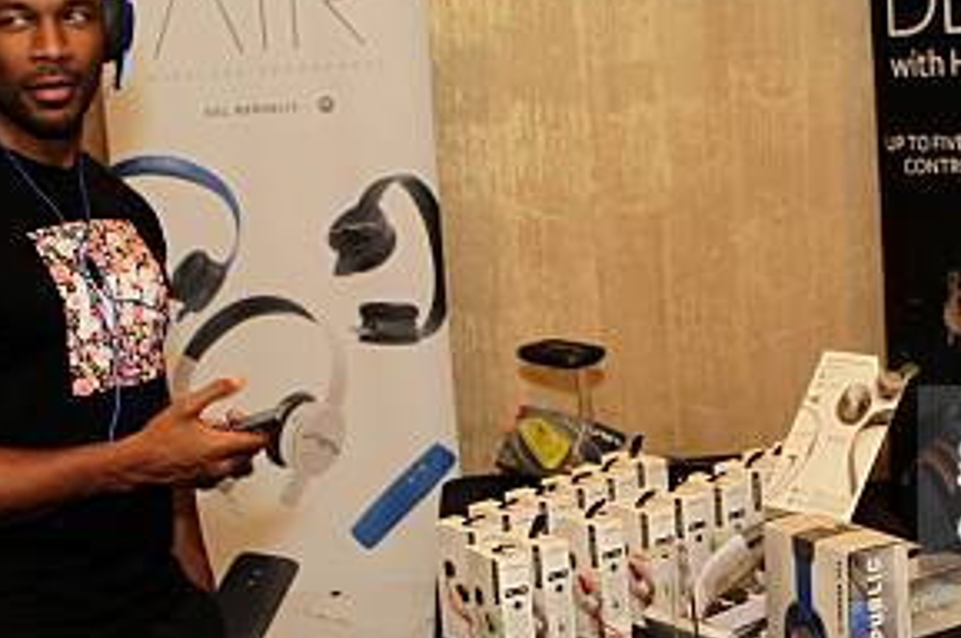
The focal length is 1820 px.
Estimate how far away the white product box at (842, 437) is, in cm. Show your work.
Edge pixels: (867, 353), (797, 515)
Real span ≈ 23.2 cm
Span in the image = √((867 - 797)² + (515 - 353)²) = 176 px
Distance from the camera = focal length × real span / span in the image = 1820 × 23.2 / 176 = 239.9 cm
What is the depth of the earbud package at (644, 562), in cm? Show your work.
Edge pixels: (639, 494), (669, 617)
Real span ≈ 17.0 cm
Span in the image = √((669 - 639)² + (617 - 494)²) = 127 px
Distance from the camera = focal length × real span / span in the image = 1820 × 17.0 / 127 = 243.6 cm
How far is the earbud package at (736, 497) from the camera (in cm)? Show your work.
Edge pixels: (730, 460), (736, 533)
Real span ≈ 10.3 cm
Span in the image = √((736 - 730)² + (533 - 460)²) = 73 px
Distance from the camera = focal length × real span / span in the image = 1820 × 10.3 / 73 = 256.8 cm
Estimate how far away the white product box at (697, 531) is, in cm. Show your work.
Edge pixels: (694, 474), (702, 604)
Real span ≈ 17.8 cm
Span in the image = √((702 - 694)² + (604 - 474)²) = 130 px
Distance from the camera = focal length × real span / span in the image = 1820 × 17.8 / 130 = 249.2 cm
